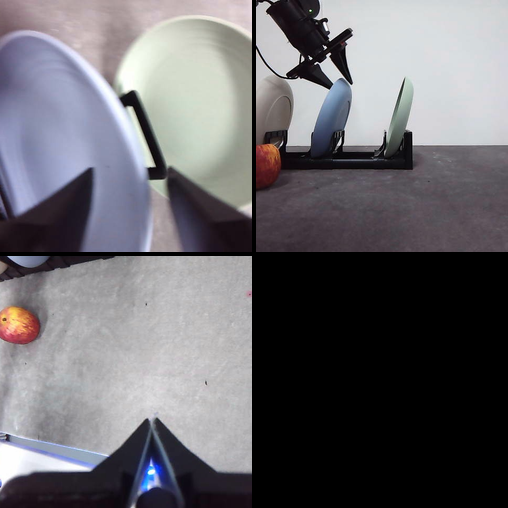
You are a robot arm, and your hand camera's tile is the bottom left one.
What's the camera's distance to the apple @ 17,324?
about 46.3 centimeters

Left/right offset of the apple @ 17,324 with respect to the end effector?
left 25.5 centimeters

